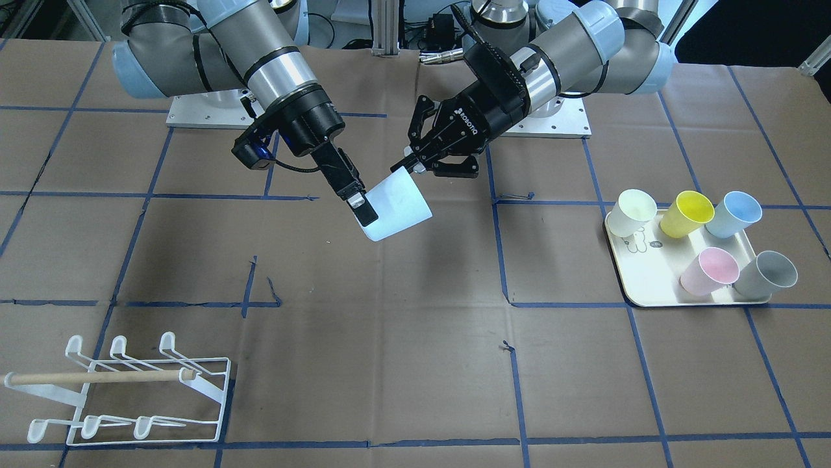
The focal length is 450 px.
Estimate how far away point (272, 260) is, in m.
0.89
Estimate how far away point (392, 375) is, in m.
0.79
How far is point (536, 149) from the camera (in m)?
1.07
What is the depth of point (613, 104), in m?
1.16
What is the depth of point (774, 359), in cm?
83.7
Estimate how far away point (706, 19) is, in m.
2.21
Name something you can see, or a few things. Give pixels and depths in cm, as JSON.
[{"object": "white wire cup rack", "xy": [173, 398], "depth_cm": 75.2}]
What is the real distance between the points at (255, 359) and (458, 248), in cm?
43.3
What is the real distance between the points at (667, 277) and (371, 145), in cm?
68.7
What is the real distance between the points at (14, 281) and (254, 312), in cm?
45.0
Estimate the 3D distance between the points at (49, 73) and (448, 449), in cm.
126.2
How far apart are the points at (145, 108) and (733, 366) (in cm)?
135.8
